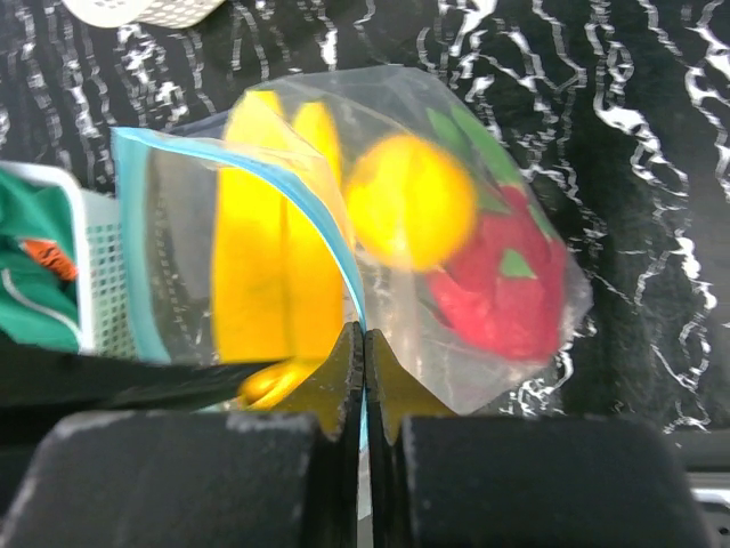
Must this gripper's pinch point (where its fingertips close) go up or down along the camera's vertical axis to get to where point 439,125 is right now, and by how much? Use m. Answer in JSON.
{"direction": "up", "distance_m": 0.140}

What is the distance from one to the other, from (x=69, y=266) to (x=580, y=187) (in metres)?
0.502

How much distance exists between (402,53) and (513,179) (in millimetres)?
139

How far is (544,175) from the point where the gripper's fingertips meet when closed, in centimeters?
24.9

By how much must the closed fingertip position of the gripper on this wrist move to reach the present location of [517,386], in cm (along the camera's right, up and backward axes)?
(12.4, -6.9, -21.9)

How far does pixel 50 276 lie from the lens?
47.2 cm

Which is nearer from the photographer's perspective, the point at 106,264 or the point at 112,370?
the point at 112,370

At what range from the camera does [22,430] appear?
145mm

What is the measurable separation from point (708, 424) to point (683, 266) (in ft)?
0.382

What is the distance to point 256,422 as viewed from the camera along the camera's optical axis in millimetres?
34

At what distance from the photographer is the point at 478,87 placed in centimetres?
34.3

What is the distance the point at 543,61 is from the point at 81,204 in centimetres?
39.7

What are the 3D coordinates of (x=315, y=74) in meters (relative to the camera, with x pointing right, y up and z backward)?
(-0.048, 0.180, -0.393)

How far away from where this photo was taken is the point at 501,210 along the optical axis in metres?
0.330

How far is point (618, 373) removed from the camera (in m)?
0.336

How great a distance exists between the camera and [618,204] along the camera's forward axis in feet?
1.047

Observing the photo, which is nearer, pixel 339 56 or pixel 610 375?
pixel 610 375

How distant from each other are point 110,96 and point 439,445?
0.587 m

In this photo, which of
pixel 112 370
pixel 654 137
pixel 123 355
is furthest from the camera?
pixel 123 355

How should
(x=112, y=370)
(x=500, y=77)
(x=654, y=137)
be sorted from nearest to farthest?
(x=112, y=370)
(x=654, y=137)
(x=500, y=77)

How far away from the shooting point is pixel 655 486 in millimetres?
31

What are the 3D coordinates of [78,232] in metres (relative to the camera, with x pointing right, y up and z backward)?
(-0.258, 0.041, -0.392)

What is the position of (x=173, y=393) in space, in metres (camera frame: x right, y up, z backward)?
(-0.072, -0.042, -0.163)

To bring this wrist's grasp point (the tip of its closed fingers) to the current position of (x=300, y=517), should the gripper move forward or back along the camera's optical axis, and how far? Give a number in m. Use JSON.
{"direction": "back", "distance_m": 0.115}

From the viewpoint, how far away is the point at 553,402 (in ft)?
1.176

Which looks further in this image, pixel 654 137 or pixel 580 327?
pixel 580 327

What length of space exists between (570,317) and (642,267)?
0.061 meters
